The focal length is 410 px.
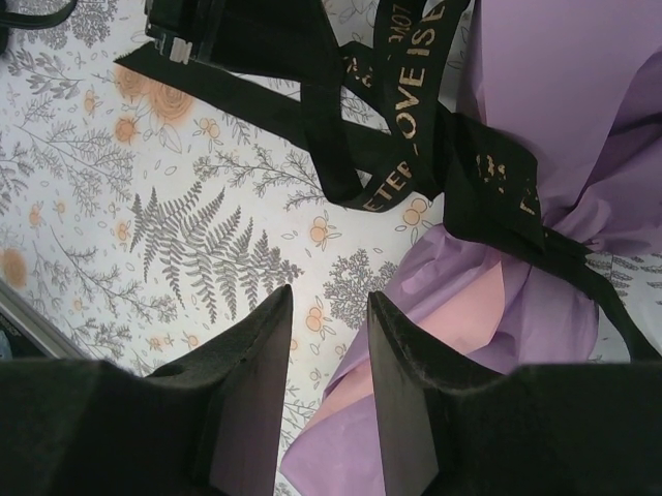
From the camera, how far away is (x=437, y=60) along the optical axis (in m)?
0.160

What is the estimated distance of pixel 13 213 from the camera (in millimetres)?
392

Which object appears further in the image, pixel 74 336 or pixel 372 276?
pixel 74 336

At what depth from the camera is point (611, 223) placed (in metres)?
0.159

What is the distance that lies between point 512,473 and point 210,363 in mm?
59

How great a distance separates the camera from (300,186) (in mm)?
262

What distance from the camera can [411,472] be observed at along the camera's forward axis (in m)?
0.071

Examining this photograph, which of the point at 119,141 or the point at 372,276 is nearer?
the point at 372,276

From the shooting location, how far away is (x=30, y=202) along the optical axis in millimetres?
379

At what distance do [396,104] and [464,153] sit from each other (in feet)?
0.123

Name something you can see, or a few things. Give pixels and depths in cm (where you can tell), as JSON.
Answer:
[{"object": "paper", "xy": [578, 93]}, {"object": "table", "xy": [207, 238], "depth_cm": 29.8}]

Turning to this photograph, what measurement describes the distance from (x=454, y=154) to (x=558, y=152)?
0.036 meters

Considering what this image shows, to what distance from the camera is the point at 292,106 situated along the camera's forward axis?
256mm

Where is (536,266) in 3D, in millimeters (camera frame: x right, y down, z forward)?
(79, 8, 157)

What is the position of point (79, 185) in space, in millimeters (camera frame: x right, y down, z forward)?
(-219, -53, 348)

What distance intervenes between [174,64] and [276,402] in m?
0.268

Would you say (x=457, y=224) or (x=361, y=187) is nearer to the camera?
(x=457, y=224)

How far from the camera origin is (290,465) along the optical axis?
0.733ft
